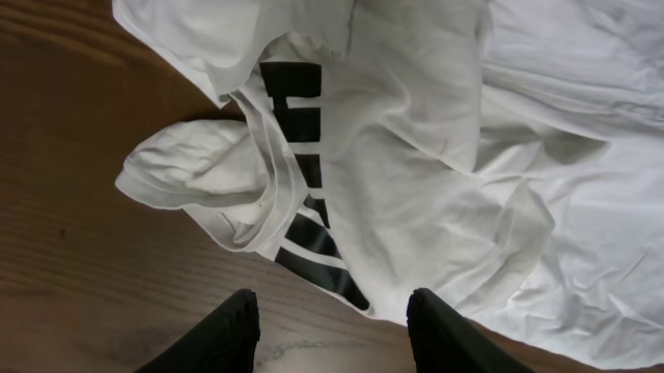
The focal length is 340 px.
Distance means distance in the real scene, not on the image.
How long would a straight line from the spot at <158, 266> to the spot at <606, 261> be? 374 mm
How long would a straight line from the spot at <552, 310> to the spot at <6, 74> be? 470 mm
How long would a straight line from the spot at <234, 152> to the spot at <335, 30> be? 119 mm
the spot at <6, 74> vs the spot at <606, 261>, which is further away the spot at <606, 261>
